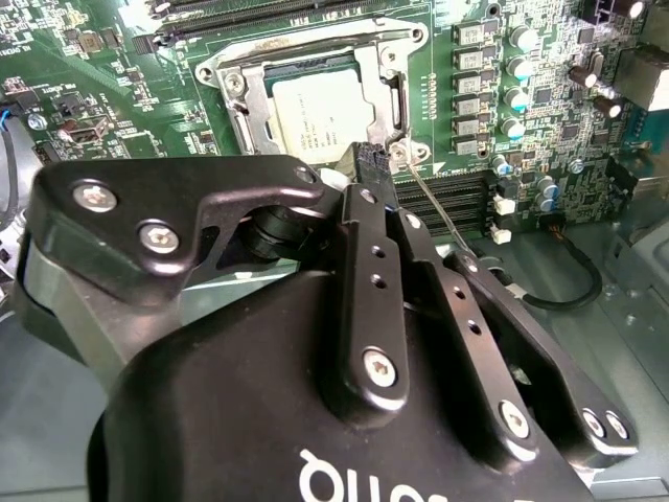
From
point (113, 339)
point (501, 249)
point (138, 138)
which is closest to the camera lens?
point (113, 339)

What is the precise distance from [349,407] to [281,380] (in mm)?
12

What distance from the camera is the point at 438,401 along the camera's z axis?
77mm

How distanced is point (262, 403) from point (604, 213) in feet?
0.818

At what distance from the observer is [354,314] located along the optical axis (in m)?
0.075

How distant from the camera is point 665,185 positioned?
197 millimetres

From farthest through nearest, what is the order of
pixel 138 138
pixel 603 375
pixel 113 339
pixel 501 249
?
1. pixel 501 249
2. pixel 138 138
3. pixel 603 375
4. pixel 113 339

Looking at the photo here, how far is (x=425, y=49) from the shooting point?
18.0 centimetres

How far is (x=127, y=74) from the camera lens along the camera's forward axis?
18.4cm

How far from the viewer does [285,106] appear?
187 millimetres

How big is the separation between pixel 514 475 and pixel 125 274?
7.4 centimetres

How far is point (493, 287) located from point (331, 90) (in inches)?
4.48

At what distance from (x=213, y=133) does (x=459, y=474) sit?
0.183 meters

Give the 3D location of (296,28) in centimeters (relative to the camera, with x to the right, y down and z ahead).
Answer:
(-1.5, -9.3, 17.3)

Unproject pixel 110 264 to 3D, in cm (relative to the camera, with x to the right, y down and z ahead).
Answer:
(-3.7, 0.2, 6.9)

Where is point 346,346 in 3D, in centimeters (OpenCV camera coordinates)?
(0.2, 1.6, 6.9)

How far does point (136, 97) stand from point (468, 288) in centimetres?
17.1

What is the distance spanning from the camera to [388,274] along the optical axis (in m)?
0.091

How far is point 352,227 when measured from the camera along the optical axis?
0.336ft

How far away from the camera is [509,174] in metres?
0.220

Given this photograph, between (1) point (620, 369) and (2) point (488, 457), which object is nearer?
(2) point (488, 457)

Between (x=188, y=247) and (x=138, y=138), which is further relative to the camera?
(x=138, y=138)
